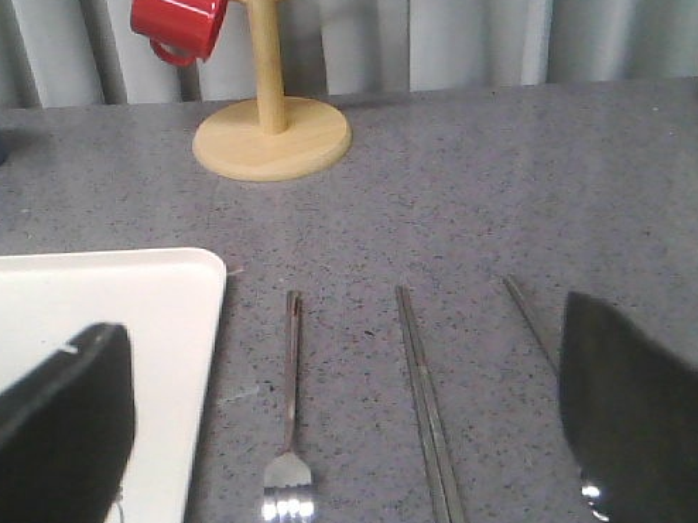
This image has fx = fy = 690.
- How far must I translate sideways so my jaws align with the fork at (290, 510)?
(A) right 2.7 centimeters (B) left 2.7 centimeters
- B
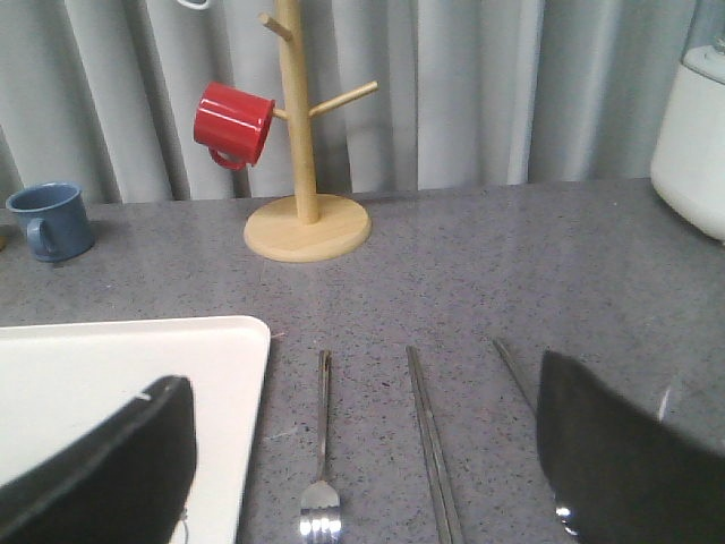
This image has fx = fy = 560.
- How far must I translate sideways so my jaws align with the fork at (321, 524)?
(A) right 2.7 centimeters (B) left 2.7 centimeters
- B
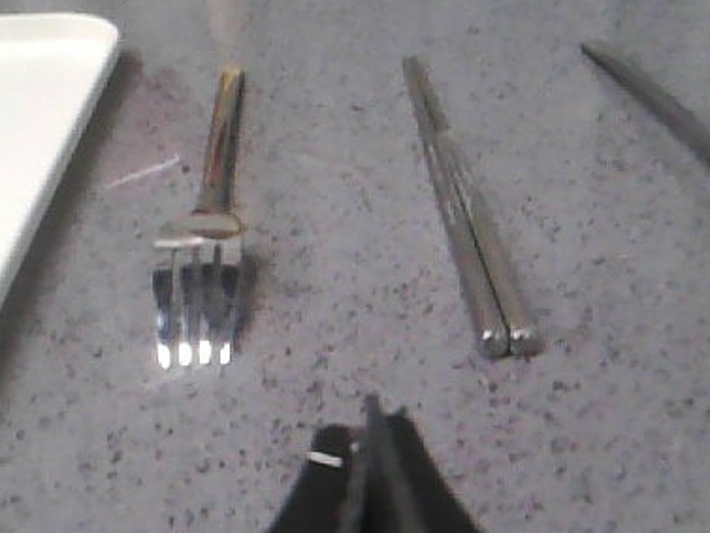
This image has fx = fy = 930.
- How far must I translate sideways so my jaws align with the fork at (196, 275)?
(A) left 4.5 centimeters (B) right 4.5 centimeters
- A
